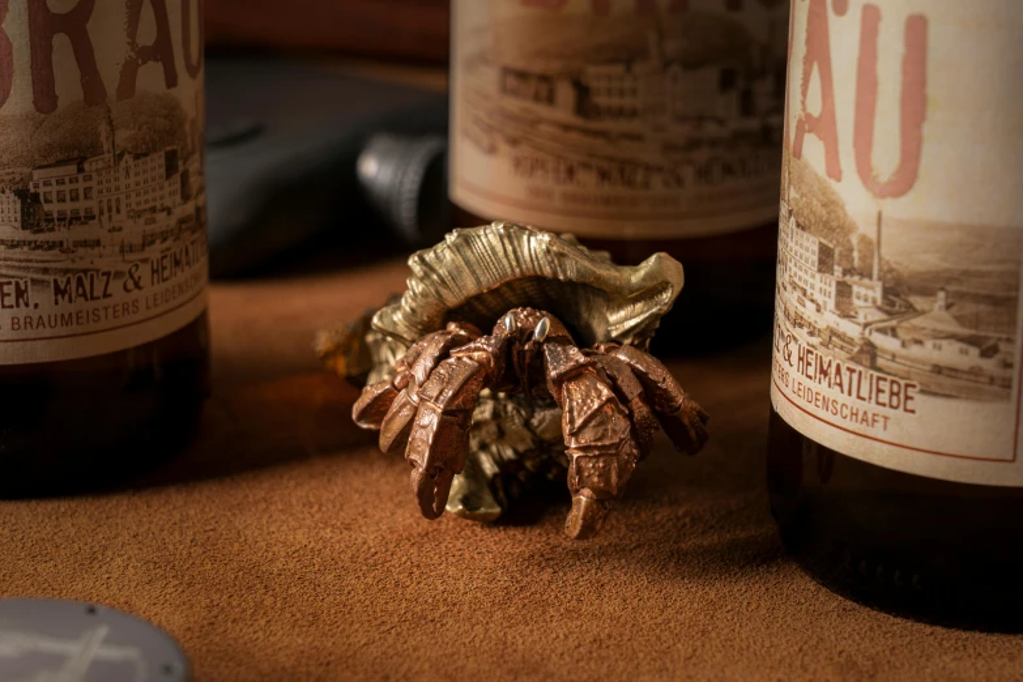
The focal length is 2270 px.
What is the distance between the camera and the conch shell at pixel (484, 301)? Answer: Around 370 mm.
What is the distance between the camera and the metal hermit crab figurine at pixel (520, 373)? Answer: Around 365 mm.
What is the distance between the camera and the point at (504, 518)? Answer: Around 380 mm.
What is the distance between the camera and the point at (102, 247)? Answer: Around 376 mm.
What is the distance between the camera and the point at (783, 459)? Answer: Around 366 mm.
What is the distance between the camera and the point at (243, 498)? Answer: Around 386 mm.
